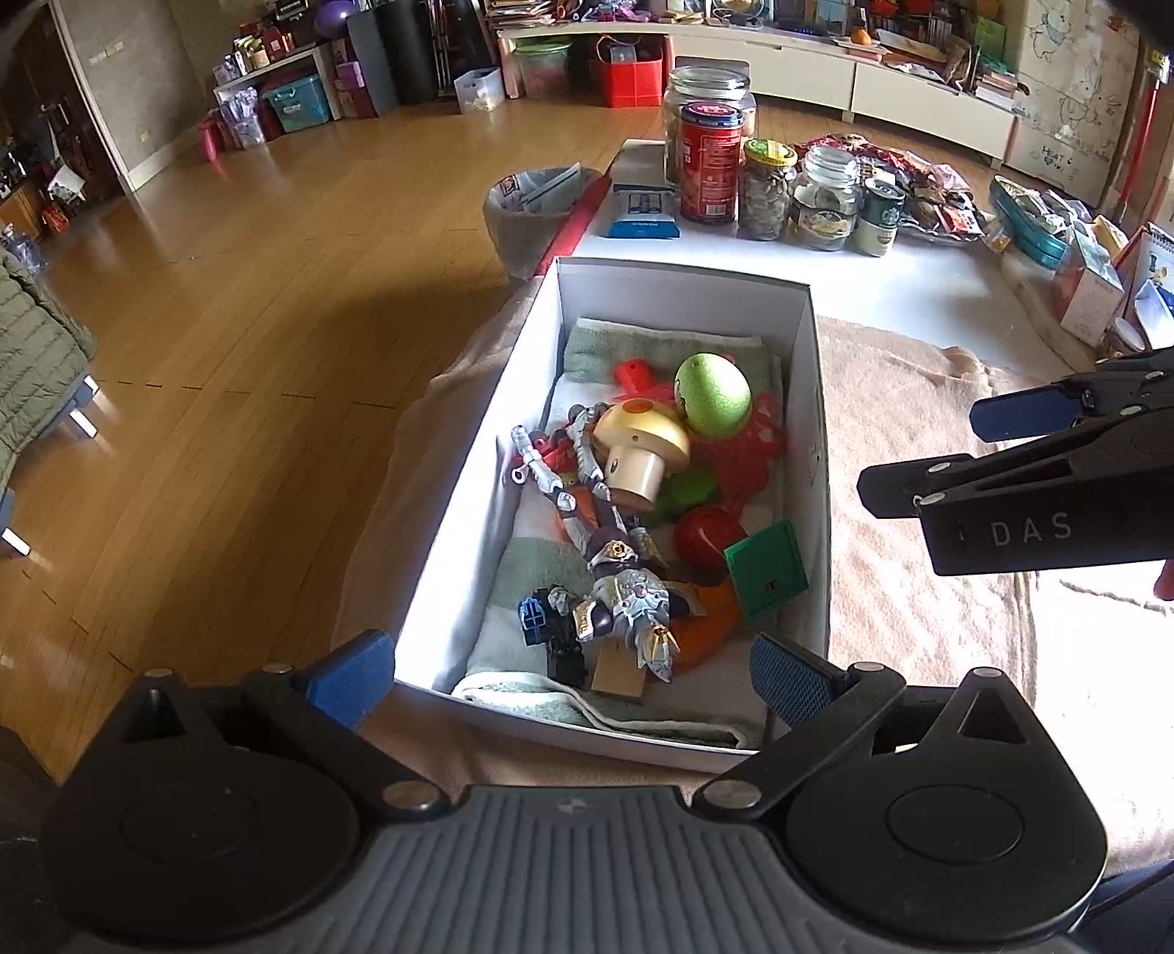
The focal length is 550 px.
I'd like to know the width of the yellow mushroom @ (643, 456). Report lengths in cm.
5.5 centimetres

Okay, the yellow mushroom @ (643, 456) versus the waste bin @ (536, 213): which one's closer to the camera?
the yellow mushroom

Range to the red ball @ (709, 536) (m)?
0.326 metres

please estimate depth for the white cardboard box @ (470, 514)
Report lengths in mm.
313 millimetres

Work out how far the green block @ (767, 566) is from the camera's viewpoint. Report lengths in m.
0.279 metres

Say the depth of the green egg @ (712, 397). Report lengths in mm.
315 millimetres

